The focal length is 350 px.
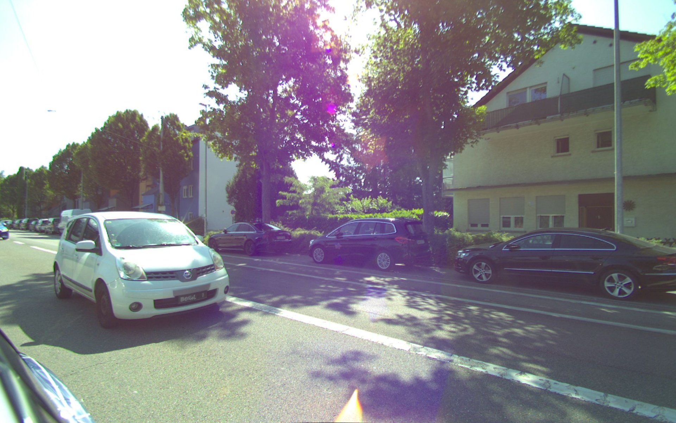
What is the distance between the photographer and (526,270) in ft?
27.0

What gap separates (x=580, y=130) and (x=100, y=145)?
137 ft

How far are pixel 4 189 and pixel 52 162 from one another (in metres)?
33.2

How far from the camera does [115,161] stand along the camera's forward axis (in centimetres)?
3685

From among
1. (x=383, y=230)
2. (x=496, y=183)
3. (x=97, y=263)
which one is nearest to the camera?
(x=97, y=263)

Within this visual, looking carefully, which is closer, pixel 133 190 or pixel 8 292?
pixel 8 292

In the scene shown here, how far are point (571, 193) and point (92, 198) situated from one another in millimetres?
53252

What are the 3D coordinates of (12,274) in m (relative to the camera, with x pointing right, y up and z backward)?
(-8.52, -1.65, -9.36)

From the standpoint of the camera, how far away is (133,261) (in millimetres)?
5021

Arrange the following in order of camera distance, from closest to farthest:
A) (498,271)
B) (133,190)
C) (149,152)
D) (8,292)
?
(8,292) → (498,271) → (149,152) → (133,190)

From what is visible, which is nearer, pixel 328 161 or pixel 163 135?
pixel 163 135

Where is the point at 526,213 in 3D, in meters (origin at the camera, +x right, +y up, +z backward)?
(9.74, -0.16, -17.65)

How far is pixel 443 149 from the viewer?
41.8ft

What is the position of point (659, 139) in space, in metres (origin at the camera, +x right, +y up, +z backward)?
(12.98, 2.76, -13.97)

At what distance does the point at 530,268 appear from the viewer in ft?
26.6

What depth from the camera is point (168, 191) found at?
3301cm

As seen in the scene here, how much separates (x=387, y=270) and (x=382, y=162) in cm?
2595

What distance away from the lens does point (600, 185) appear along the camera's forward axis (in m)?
15.4

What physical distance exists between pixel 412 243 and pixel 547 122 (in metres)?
10.3

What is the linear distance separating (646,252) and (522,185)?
1038 centimetres

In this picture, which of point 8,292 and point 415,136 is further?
point 415,136

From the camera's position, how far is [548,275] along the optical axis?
7.96 m

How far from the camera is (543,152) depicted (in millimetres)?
17113
